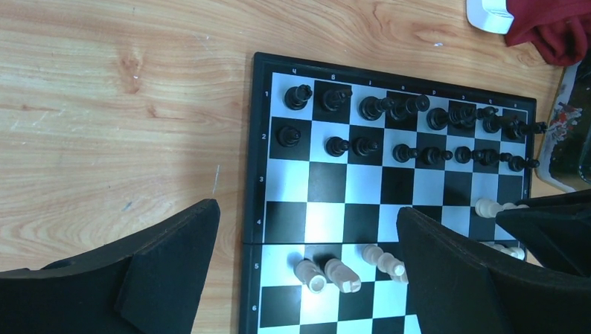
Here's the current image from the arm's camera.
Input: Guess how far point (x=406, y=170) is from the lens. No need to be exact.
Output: Maybe 27 cm.
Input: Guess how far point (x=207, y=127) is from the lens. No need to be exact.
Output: Maybe 24 cm.
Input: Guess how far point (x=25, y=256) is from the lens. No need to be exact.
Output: Maybe 22 cm.
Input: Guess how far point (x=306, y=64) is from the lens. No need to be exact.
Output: Maybe 25 cm.
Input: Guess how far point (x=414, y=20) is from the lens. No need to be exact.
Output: Maybe 29 cm.
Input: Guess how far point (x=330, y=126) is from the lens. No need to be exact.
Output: Maybe 25 cm.
